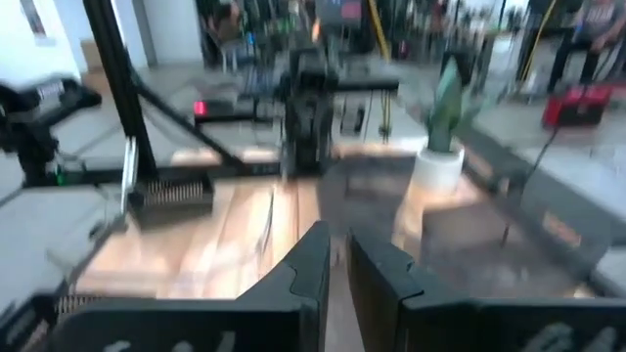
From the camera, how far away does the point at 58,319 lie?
40.0cm

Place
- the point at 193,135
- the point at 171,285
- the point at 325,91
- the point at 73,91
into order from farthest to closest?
the point at 73,91 → the point at 193,135 → the point at 325,91 → the point at 171,285

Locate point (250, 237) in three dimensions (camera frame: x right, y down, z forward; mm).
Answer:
(-104, 103, 550)

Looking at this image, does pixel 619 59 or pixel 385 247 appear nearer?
pixel 385 247

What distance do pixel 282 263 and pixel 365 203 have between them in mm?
570

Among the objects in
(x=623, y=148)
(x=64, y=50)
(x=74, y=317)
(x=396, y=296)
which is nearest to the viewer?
(x=74, y=317)

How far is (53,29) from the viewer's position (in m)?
4.17

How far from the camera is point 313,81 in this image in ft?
1.72

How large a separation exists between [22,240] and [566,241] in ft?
2.87

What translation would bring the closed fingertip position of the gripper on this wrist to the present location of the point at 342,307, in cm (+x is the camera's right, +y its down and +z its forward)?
(3.2, 15.3, 30.7)

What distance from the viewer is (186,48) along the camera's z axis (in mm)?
4582

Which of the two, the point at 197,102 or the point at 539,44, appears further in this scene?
the point at 539,44

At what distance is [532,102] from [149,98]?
4.13m

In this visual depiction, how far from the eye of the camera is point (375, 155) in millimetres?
825

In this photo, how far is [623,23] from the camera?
2969 mm

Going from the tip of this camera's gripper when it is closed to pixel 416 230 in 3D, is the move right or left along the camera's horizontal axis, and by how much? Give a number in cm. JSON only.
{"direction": "right", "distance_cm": 17.4}

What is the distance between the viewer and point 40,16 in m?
4.05

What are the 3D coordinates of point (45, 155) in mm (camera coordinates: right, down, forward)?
(-597, -49, 706)

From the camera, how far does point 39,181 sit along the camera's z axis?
0.72 metres

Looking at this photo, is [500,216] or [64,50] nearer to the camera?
[500,216]

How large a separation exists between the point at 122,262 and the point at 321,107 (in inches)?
16.05

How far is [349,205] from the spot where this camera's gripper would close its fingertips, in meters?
0.52

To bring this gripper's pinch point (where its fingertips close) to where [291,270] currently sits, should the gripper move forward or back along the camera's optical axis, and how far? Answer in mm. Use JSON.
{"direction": "back", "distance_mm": 40}

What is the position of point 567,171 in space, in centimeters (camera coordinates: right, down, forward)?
(192.0, -4.4, 234.3)

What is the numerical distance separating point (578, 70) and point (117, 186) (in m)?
4.25

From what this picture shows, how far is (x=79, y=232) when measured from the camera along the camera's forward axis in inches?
22.44

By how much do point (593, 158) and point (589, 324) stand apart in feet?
10.91
